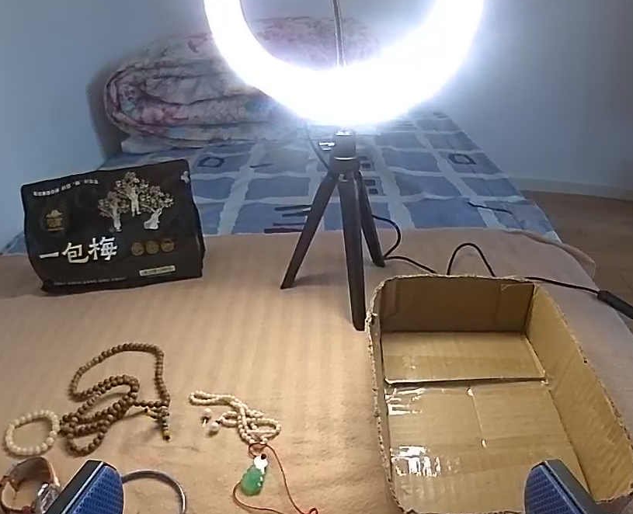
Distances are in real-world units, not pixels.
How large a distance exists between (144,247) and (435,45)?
413 mm

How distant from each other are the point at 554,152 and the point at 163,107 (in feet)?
4.804

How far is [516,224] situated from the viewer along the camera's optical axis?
0.752m

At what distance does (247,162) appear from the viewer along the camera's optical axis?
3.562 feet

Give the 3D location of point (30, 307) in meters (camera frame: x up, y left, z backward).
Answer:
(-0.056, 0.387, -0.563)

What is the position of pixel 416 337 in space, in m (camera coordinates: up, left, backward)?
(-0.080, -0.101, -0.469)

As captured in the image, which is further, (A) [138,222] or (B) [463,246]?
(B) [463,246]

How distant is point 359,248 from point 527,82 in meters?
1.513

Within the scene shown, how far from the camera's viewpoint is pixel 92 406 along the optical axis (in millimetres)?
405

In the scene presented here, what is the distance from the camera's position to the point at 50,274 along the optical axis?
0.572m

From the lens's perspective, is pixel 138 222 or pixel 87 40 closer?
pixel 138 222

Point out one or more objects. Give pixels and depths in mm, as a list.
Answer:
- open cardboard box [478, 408]: 379 mm

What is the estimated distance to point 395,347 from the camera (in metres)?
0.456

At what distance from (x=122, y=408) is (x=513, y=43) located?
1756 millimetres

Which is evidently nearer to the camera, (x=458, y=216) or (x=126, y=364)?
(x=126, y=364)

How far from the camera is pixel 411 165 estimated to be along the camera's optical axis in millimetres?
1035

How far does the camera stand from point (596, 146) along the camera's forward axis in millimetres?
1697

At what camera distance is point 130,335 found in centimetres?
50.6
